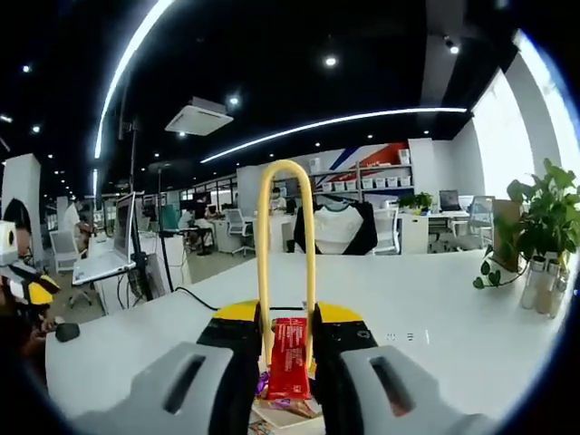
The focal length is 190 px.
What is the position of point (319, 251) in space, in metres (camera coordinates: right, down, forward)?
(0.176, 0.194, 1.025)

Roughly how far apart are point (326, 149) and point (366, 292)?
5.091 meters

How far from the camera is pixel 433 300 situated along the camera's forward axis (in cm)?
35.8

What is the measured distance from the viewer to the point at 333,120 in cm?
322.2

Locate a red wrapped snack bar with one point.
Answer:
(288,358)

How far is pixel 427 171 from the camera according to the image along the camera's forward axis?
359.6cm

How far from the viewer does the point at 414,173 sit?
147.96 inches

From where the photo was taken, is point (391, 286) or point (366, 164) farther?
point (366, 164)

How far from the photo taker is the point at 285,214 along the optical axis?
4.567 m

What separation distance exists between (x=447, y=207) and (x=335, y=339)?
311.8cm

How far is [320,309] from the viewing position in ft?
0.311

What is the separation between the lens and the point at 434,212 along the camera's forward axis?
2171mm

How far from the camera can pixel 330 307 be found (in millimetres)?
96

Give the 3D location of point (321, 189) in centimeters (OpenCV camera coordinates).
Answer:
(91.9, -71.4, 509.9)

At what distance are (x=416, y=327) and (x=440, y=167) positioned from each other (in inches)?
192.60

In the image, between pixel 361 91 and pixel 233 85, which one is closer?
pixel 233 85

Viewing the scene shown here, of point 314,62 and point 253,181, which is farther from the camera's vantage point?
point 253,181

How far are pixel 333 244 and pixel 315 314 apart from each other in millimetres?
942
